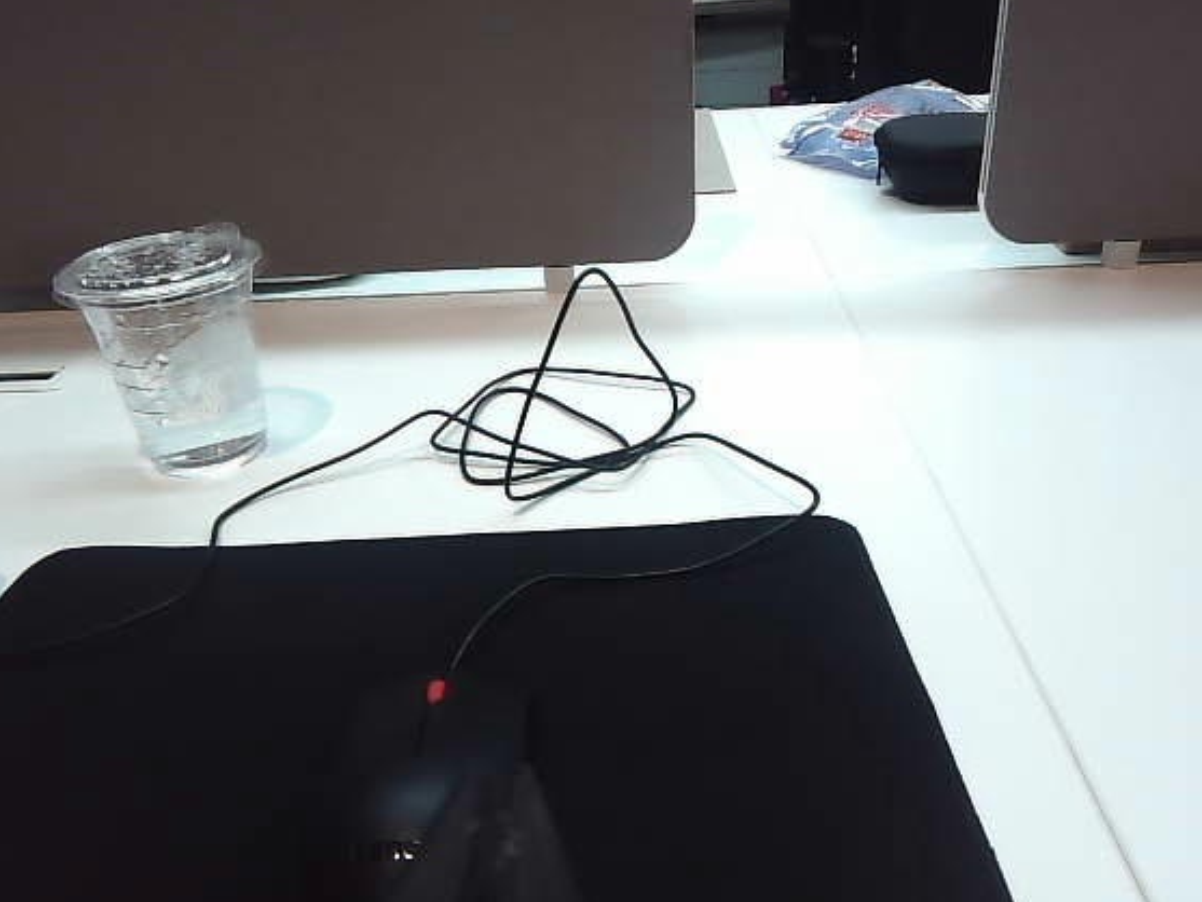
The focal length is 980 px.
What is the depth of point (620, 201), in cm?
68.8
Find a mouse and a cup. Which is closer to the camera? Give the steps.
Mouse: pixel (434, 741), depth ≈ 28.6 cm
Cup: pixel (175, 350), depth ≈ 46.9 cm
Comparison: 28.6 < 46.9
Closer to the camera: mouse
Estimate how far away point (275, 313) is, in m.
0.72
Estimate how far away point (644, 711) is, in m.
0.33
